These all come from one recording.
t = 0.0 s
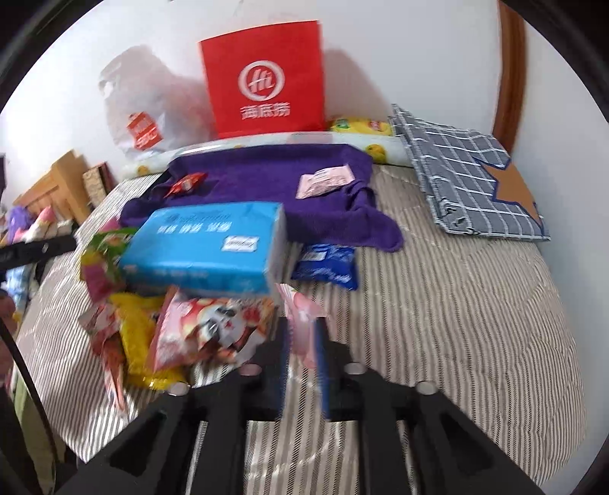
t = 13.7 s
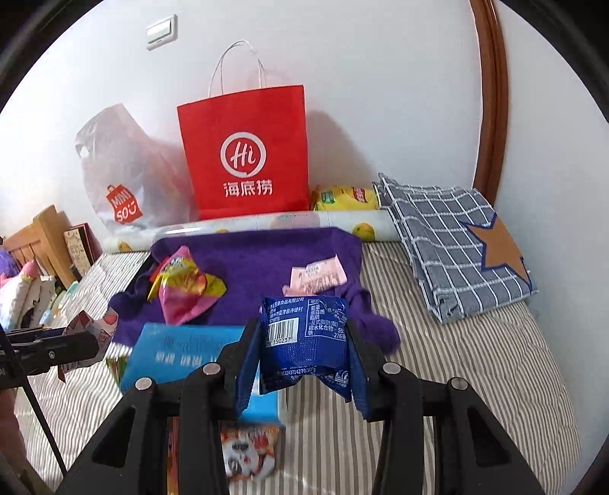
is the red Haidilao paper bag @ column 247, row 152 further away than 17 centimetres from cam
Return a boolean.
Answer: true
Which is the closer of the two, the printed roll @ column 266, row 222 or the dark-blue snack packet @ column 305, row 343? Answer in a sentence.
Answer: Of the printed roll @ column 266, row 222 and the dark-blue snack packet @ column 305, row 343, the lower depth value goes to the dark-blue snack packet.
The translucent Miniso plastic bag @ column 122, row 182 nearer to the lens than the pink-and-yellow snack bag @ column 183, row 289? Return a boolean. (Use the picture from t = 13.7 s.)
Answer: false
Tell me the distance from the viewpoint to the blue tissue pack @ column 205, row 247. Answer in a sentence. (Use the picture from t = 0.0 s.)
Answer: The blue tissue pack @ column 205, row 247 has a depth from the camera of 17.7 centimetres.
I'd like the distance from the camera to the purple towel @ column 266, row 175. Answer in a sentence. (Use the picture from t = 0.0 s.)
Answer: The camera sees the purple towel @ column 266, row 175 at a depth of 35.8 centimetres.
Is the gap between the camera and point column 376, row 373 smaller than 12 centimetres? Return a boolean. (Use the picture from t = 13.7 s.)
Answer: true
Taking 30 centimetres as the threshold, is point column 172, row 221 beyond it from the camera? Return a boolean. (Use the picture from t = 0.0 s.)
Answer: false
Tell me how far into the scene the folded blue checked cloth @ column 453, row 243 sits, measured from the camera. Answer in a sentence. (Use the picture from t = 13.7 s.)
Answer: Seen from the camera, the folded blue checked cloth @ column 453, row 243 lies at a depth of 33.9 centimetres.
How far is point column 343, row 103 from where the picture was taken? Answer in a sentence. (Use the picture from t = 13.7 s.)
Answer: In camera coordinates, point column 343, row 103 has a depth of 41.0 centimetres.
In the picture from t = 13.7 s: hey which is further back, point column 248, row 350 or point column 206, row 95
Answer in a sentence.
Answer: Ranking point column 248, row 350 and point column 206, row 95 by depth, the farther comes out as point column 206, row 95.
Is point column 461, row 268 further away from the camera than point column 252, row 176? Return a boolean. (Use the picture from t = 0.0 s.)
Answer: false
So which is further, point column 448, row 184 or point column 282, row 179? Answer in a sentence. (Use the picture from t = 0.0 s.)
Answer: Of the two, point column 448, row 184 and point column 282, row 179, the farther is point column 282, row 179.
